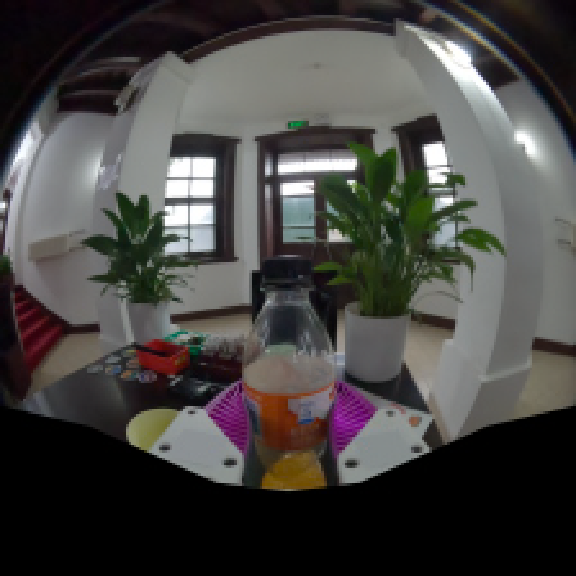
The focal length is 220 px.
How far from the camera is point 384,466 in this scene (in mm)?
54

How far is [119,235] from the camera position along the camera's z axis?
0.58 meters

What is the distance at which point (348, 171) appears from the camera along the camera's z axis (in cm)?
321.5

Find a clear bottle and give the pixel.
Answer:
(291,381)

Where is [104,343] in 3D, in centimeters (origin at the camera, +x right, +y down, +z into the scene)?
(-144.2, 44.0, 124.3)

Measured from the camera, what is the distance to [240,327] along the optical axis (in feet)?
9.63

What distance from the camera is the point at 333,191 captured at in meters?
0.53

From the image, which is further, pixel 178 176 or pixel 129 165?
pixel 178 176

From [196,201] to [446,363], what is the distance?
3.73 metres

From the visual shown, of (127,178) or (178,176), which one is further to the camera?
(178,176)

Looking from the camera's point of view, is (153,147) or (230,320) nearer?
(153,147)

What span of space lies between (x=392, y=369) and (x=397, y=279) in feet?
0.68

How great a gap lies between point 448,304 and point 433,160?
2.10 m

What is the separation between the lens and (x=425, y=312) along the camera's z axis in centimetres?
284.4

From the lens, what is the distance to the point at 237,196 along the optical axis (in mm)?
3319

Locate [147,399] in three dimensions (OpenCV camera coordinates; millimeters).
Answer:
(-309, 247, 369)

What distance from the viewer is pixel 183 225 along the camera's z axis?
3.12m

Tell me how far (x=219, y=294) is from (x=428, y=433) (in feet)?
11.30

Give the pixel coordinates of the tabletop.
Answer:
[91, 392]
